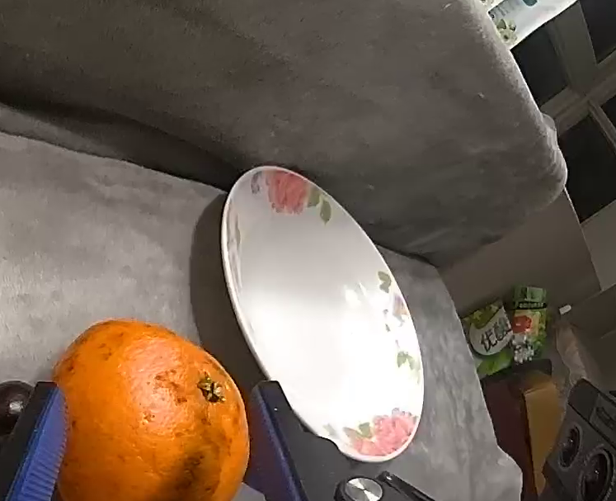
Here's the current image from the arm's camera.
Does the spot at pixel column 560, row 121 lie farther from the camera than the spot at pixel column 144, row 121?
yep
Estimate the distance between the camera and the spot at pixel column 185, row 333. Use millimetres. Reply in plain English.
The spot at pixel column 185, row 333 sits 221 mm from the camera.
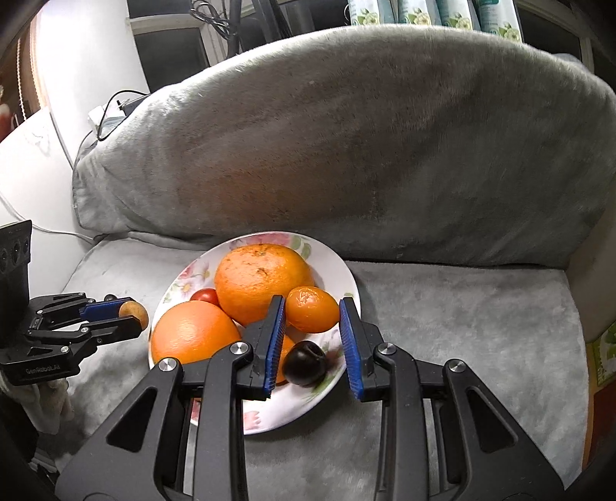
Does the spot at pixel column 195, row 360 lie farther from the camera than the spot at pixel column 360, row 239?
nope
Estimate the distance between the camera and the spot at pixel column 341, row 420. Use millimetres. Reply in plain English.
The spot at pixel column 341, row 420 sits 119 mm from the camera.
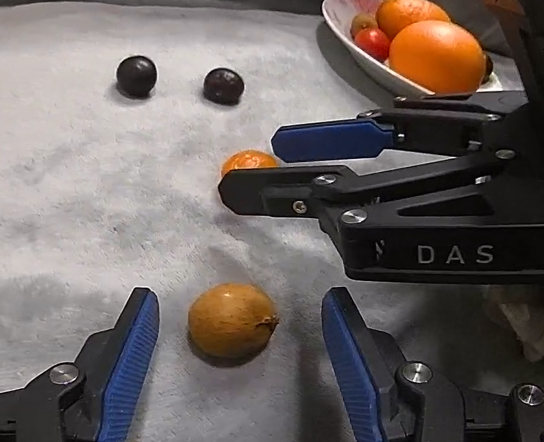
Does the spot at pixel column 528, row 71 lie farther from the camera than the spot at pixel column 150, row 55?
nope
Estimate the distance between the camera and the spot at pixel column 149, row 340. Use millimetres. Reply in plain English.
The spot at pixel column 149, row 340 sits 110 mm from the camera.
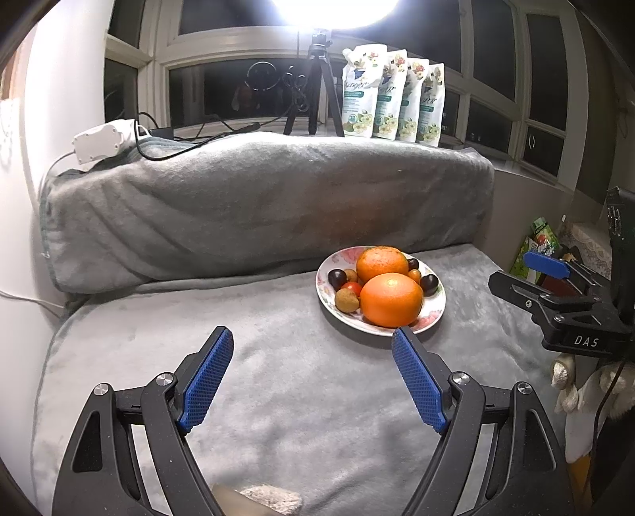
Does the spot at pixel column 192, row 442 lie farther from the camera than the spot at pixel column 129, row 259?
nope
Estimate the distance between the camera and the spot at pixel column 237, row 152. Use millimetres. Reply in plain English.
The spot at pixel column 237, row 152 sits 261 mm from the camera.
